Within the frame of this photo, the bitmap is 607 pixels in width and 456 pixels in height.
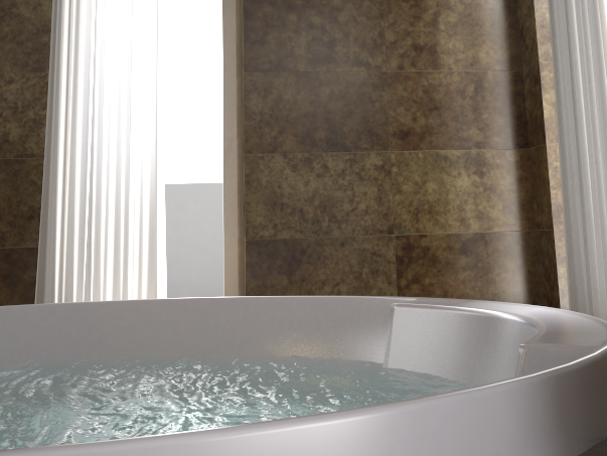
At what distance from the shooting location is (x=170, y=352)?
227 centimetres

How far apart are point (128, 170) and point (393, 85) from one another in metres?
1.20

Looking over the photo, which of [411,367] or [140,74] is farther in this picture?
[140,74]

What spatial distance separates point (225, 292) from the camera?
3.83 meters

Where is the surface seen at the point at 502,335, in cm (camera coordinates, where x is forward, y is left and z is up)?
(162, -36, -19)

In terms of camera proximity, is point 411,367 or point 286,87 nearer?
point 411,367

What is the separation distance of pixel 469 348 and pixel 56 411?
75cm

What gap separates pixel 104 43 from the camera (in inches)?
144

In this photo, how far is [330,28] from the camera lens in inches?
149

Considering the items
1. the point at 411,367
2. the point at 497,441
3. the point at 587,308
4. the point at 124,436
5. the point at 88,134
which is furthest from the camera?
the point at 88,134

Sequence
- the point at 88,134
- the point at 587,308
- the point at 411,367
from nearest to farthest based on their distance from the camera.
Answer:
the point at 411,367, the point at 587,308, the point at 88,134

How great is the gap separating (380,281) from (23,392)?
2.20 metres

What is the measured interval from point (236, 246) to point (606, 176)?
1589 mm

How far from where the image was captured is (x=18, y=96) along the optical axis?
364 centimetres

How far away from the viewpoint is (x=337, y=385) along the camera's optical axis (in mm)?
1747

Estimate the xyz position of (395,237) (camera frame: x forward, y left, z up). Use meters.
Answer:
(3.80, -0.39, -0.03)

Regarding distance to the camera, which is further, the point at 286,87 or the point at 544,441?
the point at 286,87

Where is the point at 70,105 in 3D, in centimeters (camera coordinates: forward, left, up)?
(362, 97, 51)

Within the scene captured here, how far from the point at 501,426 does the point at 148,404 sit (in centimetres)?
87

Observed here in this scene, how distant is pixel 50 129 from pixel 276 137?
3.06 ft

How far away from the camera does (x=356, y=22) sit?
3.80 metres

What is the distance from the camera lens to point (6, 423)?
1.49 m

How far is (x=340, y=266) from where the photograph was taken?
3.77 m
